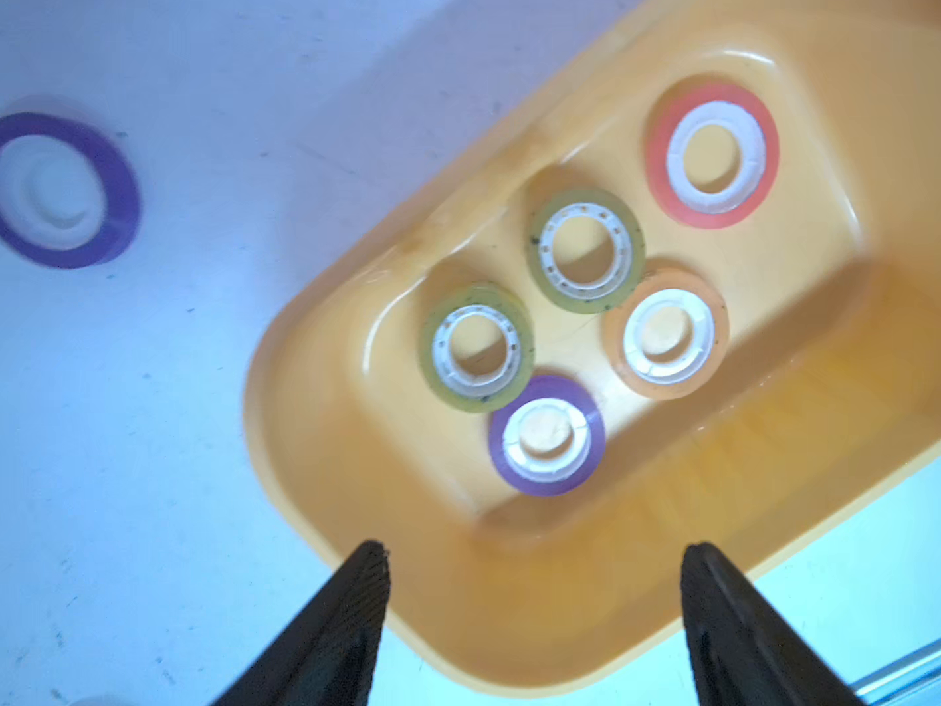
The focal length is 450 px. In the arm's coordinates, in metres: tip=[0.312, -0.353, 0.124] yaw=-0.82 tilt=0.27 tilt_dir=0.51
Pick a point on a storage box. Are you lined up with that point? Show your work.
Storage box: pixel (755, 476)
Going straight down, the gripper lands at: (515, 394)
Error right in the image: about 0.094 m
Error up in the image: about -0.025 m
Image right, in the arm's axes = (cos(yaw), sin(yaw)) = (cos(-0.82), sin(-0.82)) = (0.682, -0.731)
Image up, in the arm's axes = (-sin(yaw), cos(yaw)) = (0.731, 0.682)
Move = error right * image right + error up * image up = 0.094 * (0.682, -0.731) + (-0.025) * (0.731, 0.682) = (0.046, -0.086) m
Goal = tip + move = (0.312, -0.353) + (0.046, -0.086) = (0.358, -0.439) m
Distance to move = sqrt(0.046^2 + (-0.086)^2) = 0.098 m
Lined up (within 0.02 m)? 0.098 >= 0.02, so no
